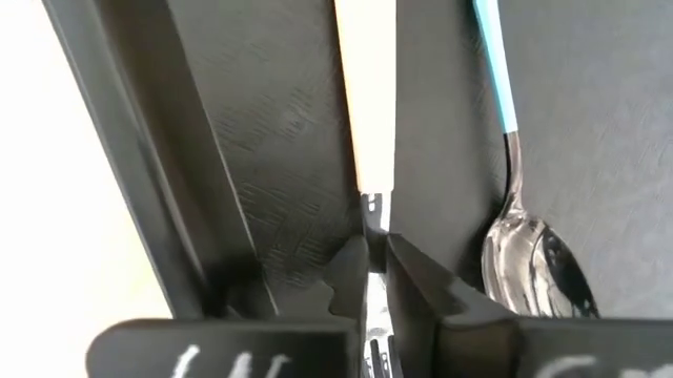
The hand-frame displacement from the fingertips to the fork at x=366, y=105 is 0.2 cm to the left, 4.4 cm up and 0.7 cm forward.
